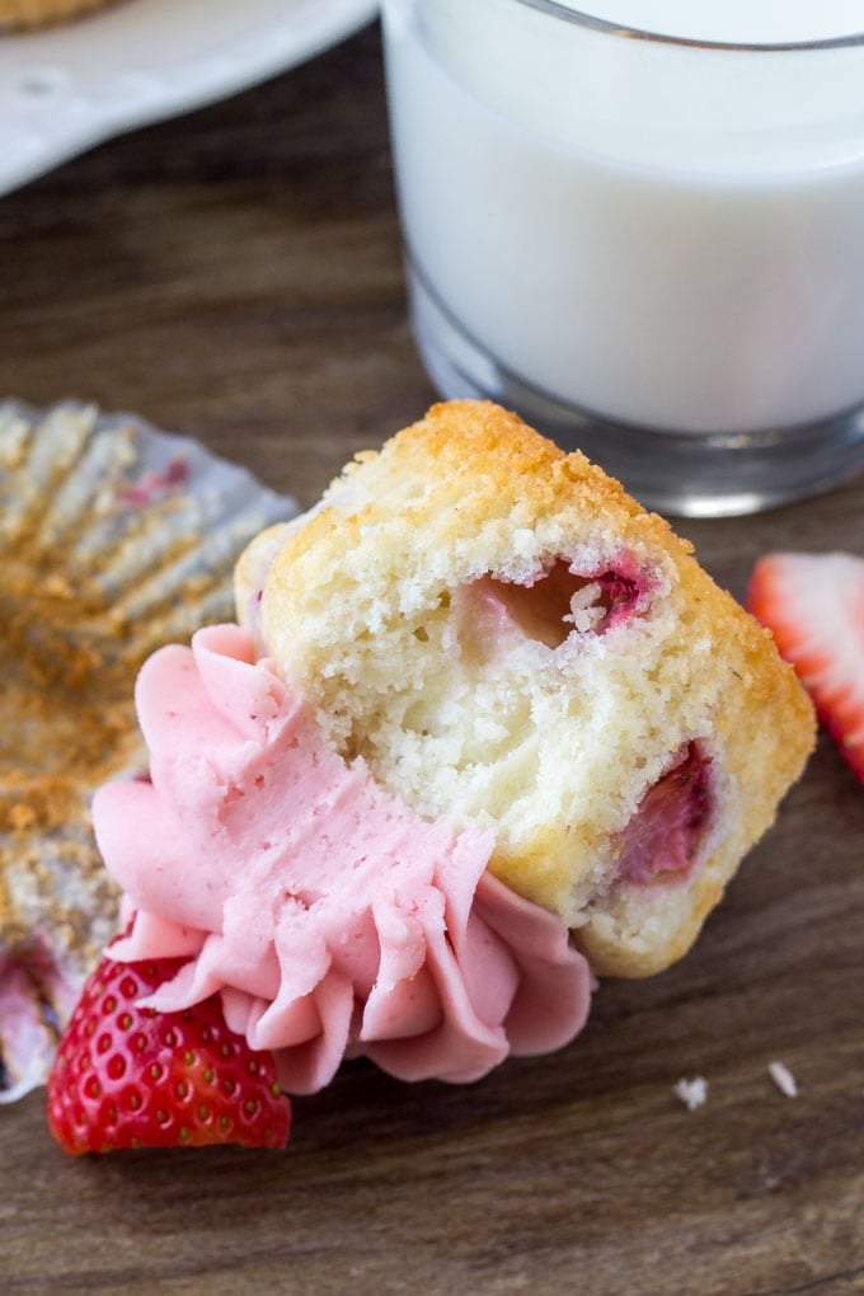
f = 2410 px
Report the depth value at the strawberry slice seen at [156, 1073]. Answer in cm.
26.5 cm.
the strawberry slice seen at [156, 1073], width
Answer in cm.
2.6 cm.
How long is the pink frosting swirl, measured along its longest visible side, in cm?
5.8 cm.
